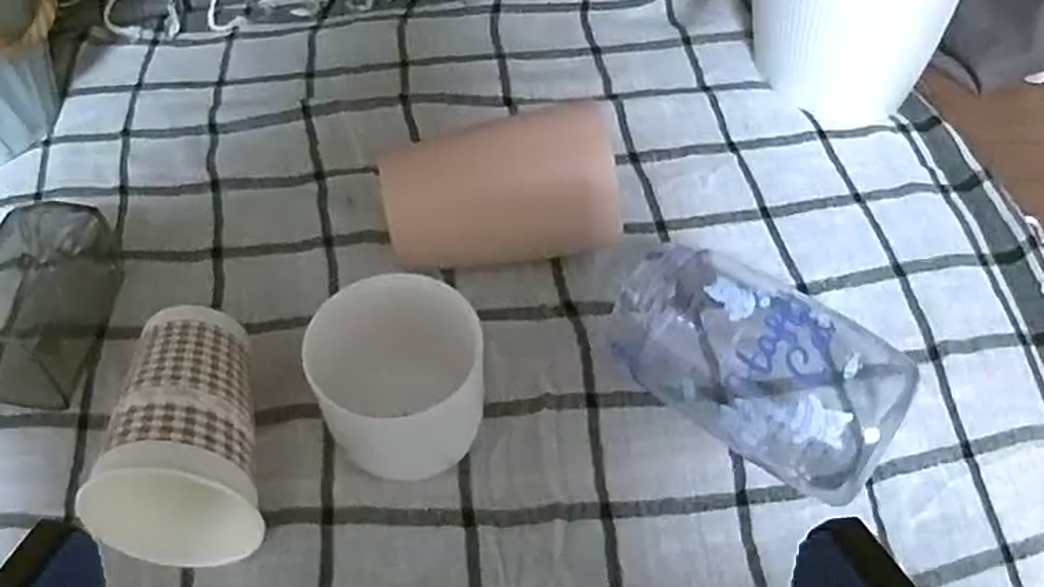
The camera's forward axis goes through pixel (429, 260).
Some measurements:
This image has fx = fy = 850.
Relative to the camera, where is the white cup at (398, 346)? Axes are x right, y down, z forward; units are centimetres. Answer: (-1.7, 2.4, 31.7)
